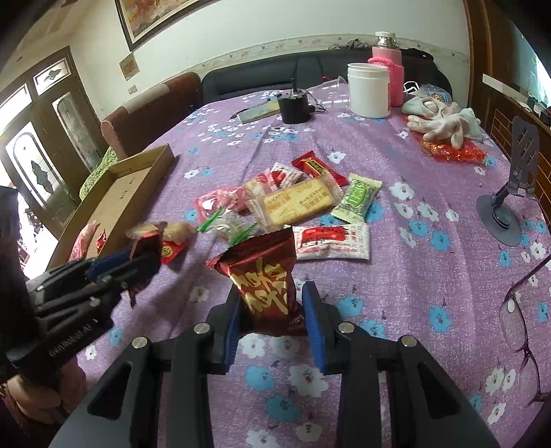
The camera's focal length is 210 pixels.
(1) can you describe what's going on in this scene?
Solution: a black gripper is holding a shiny red and brown snack packet over a table with a purple floral cloth. more wrapped snacks are scattered in the middle, with a shallow brown tray on the left and a white tub towards the back. behind the table there's a dark sofa against a pale wall.
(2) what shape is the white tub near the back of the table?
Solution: it's roughly a cylinder.
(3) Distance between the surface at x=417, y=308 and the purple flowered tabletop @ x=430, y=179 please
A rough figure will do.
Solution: Approximately 0.16 m
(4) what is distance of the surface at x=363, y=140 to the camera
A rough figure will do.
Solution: Approximately 0.26 m
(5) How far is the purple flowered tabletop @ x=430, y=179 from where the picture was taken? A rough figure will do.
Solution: Approximately 0.20 m
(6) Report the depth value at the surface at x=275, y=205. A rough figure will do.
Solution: Approximately 0.21 m
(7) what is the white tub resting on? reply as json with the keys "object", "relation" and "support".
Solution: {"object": "white tub", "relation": "on", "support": "table with purple floral cloth"}
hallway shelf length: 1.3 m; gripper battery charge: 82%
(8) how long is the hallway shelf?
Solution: 1.3 m
